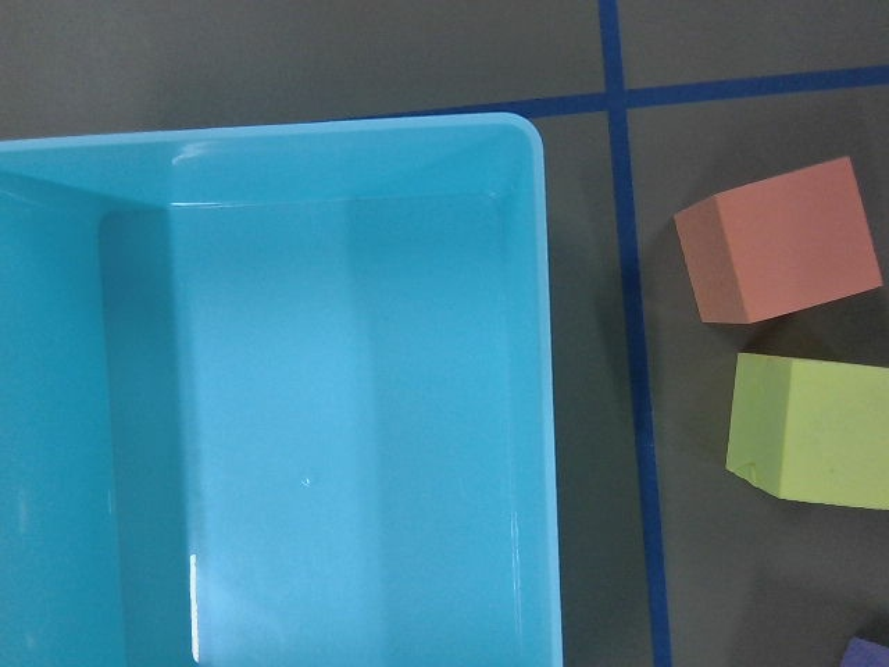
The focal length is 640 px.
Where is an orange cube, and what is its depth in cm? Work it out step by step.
Location: (775, 246)
Edge pixels: (759, 180), (795, 310)
Size in pixels = √((795 − 759)² + (310 − 180)²) = 135 px
True size ≈ 6.0 cm
Depth = focal length × true size / size in pixels = 640 × 6.0 / 135 = 28.4 cm
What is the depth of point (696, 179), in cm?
34.4
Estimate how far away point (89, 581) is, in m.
0.33
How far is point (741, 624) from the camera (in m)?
0.35
